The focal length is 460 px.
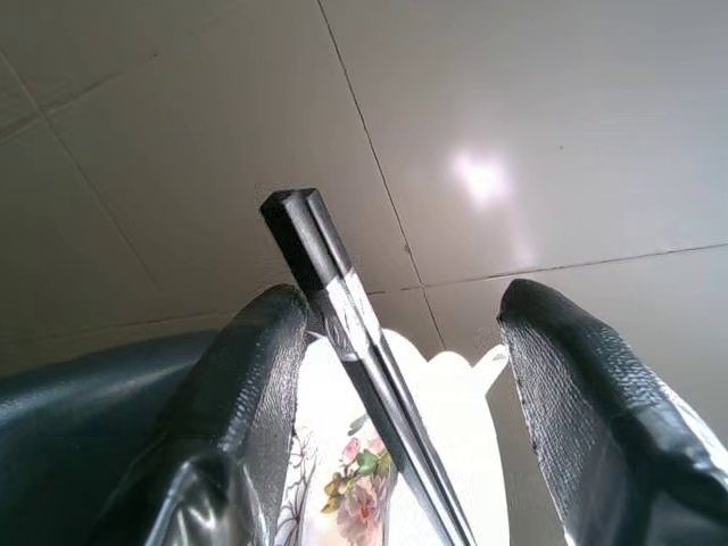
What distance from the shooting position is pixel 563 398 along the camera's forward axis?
0.070m

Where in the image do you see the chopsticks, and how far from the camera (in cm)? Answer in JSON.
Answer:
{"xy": [340, 319], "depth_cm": 10.6}

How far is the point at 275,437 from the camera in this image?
0.072 m

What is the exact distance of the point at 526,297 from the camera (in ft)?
0.301

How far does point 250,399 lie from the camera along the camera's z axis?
63 millimetres

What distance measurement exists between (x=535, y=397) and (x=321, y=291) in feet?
0.158

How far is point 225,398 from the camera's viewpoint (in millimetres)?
62

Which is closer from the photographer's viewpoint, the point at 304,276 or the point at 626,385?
the point at 626,385

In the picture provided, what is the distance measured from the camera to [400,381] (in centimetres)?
12.1

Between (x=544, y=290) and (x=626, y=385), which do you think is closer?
(x=626, y=385)

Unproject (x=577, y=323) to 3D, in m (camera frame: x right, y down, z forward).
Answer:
(0.035, 0.009, 0.075)

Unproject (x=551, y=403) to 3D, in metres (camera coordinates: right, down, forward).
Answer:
(0.030, 0.022, 0.075)

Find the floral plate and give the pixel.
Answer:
(340, 488)

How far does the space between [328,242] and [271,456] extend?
4.8cm

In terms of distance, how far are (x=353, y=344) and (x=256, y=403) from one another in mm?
48

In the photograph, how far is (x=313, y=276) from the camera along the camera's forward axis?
101mm

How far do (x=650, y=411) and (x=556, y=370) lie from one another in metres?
0.016

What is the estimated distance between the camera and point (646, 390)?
0.060 metres
